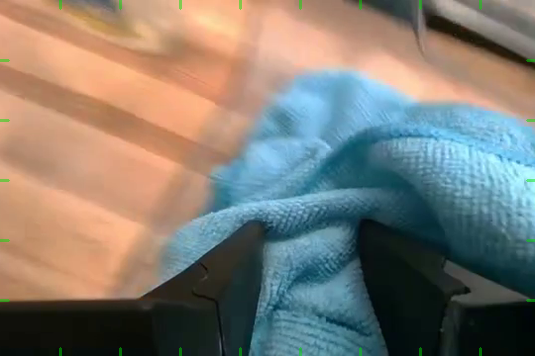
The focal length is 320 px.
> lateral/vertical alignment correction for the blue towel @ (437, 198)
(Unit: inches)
1.3 inches right and 0.7 inches up
